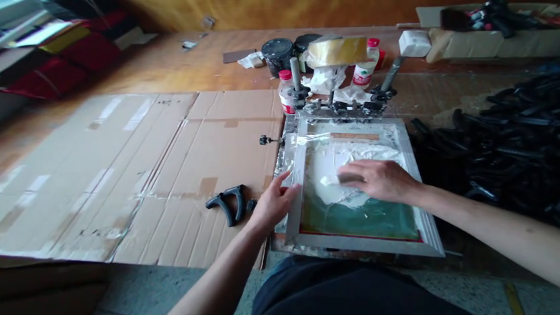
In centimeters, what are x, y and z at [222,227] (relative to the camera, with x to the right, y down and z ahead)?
(-13.2, 21.2, 55.4)

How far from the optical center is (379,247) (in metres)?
0.379

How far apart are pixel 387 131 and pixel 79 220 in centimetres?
85.4

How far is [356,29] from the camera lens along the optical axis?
0.947 meters

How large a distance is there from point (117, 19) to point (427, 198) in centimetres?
168.9

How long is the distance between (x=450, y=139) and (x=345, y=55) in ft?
1.392

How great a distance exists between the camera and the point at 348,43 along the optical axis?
0.968 ft

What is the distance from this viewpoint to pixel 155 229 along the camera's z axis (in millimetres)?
588

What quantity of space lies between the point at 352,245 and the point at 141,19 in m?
1.717

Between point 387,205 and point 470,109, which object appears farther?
point 470,109

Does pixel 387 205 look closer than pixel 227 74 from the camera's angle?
Yes

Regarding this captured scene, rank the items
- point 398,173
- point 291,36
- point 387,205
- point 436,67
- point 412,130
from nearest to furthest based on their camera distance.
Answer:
1. point 398,173
2. point 387,205
3. point 412,130
4. point 436,67
5. point 291,36

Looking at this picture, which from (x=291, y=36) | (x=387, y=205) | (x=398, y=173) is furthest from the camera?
(x=291, y=36)

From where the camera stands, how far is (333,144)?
1.578 ft

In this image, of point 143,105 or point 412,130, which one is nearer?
point 412,130

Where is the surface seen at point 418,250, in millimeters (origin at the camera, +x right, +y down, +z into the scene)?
(227, 198, 369)

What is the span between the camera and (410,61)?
777 mm

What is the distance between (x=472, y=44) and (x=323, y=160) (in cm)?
74.3

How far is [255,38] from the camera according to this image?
1.049 m

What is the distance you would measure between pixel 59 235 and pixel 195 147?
1.360ft

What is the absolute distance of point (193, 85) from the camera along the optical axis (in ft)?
2.906

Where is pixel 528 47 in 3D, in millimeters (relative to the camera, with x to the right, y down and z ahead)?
(816, -471, 550)

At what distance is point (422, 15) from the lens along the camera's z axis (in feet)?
2.002
